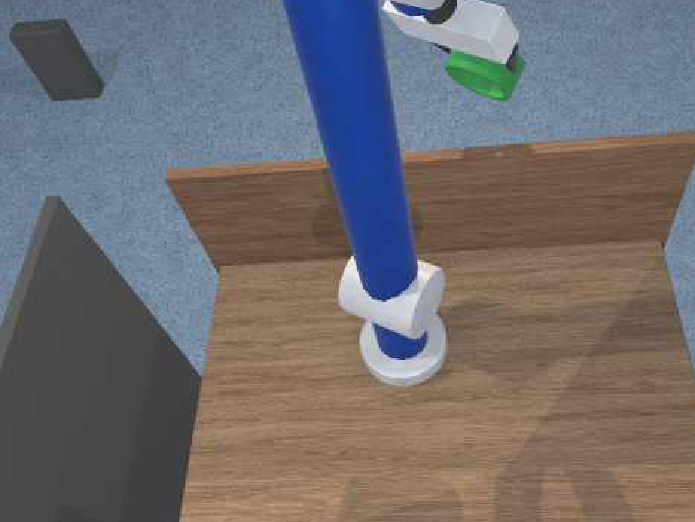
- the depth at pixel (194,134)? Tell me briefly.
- About 256.1 cm from the camera.
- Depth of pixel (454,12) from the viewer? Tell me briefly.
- Pixel (454,12) sits about 80.0 cm away.
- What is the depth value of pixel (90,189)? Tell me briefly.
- Maybe 248.6 cm.
